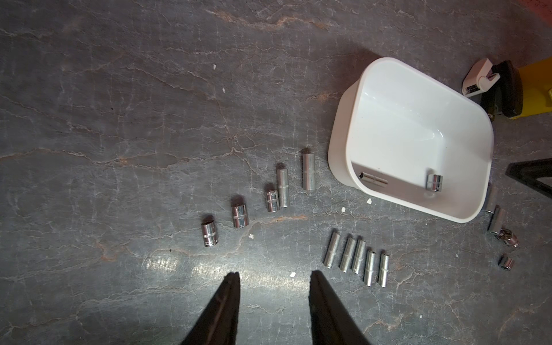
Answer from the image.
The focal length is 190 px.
- Relative to the hand, does the short socket seen at (208, 226) fall on the left or right?
- Left.
- How far apart are the fingertips and the long socket seen at (349, 247)?
- Around 23.0 cm.
- how far till the fingertips are even with the short socket seen at (208, 226)
- Around 11.5 cm.
